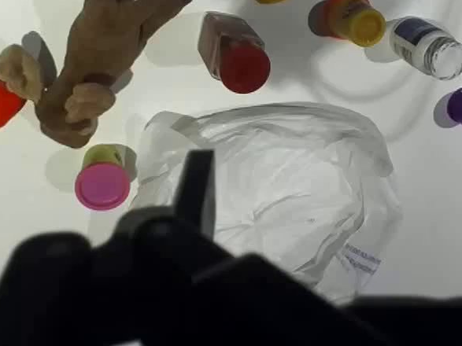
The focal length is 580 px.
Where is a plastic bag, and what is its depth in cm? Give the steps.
Position in the image: (308, 207)
Edges: (153, 117), (394, 230)
Span in pixels = √((394 - 153)² + (230 - 117)²) = 266 px
Physical span ≈ 30.5 cm
Depth = focal length × physical span / span in pixels = 580 × 30.5 / 266 = 66.5 cm
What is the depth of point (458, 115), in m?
0.66
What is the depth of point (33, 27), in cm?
52.9
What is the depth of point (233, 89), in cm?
48.5
